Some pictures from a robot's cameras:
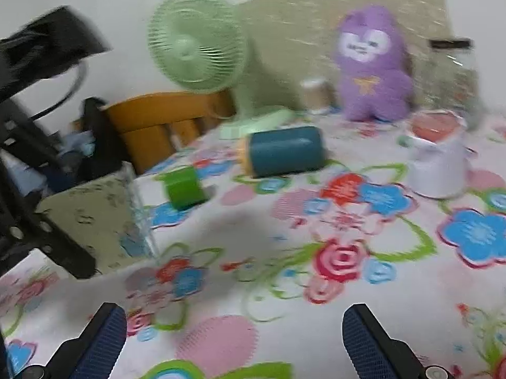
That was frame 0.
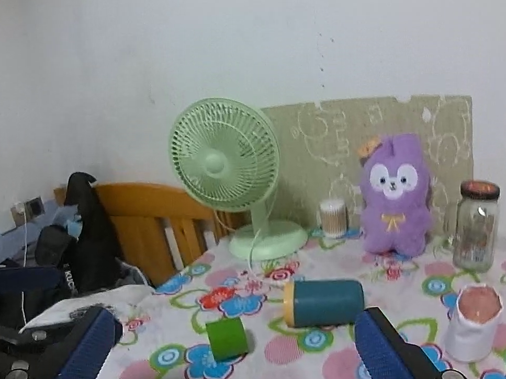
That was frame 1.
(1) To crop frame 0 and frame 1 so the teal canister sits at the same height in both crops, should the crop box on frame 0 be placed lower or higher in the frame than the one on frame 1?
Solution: higher
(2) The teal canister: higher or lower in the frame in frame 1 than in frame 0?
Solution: lower
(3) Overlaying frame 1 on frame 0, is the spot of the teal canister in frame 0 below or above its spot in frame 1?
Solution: above
